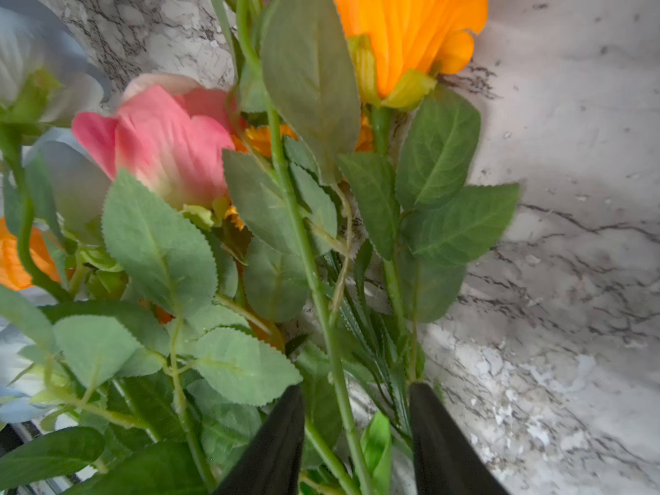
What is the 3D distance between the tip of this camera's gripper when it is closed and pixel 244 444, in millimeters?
60

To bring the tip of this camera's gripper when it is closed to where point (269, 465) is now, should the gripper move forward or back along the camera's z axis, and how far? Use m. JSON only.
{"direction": "back", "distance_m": 0.029}

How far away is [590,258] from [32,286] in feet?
0.81

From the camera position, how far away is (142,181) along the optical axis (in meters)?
0.11

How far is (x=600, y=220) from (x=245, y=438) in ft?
0.58

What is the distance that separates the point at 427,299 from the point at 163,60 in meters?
0.21

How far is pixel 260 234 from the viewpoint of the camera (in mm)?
110

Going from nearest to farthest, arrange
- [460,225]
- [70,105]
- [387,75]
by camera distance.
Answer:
[387,75], [460,225], [70,105]

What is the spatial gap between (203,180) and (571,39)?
6.34 inches

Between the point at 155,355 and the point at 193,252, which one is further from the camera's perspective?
the point at 155,355

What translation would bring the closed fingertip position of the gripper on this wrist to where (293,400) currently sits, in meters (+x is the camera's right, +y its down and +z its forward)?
(-0.019, -0.006, -0.007)

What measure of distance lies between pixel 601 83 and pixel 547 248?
2.62 inches

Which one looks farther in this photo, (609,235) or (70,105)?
(70,105)

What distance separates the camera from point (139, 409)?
136 mm

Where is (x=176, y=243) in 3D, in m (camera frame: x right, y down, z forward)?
(-0.058, -0.001, 0.111)

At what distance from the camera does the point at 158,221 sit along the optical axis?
0.11 m

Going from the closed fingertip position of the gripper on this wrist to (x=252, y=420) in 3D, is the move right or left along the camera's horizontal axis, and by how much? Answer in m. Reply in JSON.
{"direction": "left", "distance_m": 0.042}

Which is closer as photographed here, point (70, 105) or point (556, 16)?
point (556, 16)

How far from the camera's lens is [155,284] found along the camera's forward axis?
4.90 inches

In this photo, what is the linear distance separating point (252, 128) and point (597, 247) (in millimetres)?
150

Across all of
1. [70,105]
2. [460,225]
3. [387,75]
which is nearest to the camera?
[387,75]

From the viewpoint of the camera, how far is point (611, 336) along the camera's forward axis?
0.11 meters

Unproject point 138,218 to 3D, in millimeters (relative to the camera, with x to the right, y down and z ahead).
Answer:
(-68, -10, 105)

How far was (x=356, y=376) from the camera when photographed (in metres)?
0.14

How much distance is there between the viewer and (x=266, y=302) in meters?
0.13

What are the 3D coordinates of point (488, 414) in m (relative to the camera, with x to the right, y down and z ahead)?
(0.077, 0.076, 0.129)

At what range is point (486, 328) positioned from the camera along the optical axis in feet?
0.42
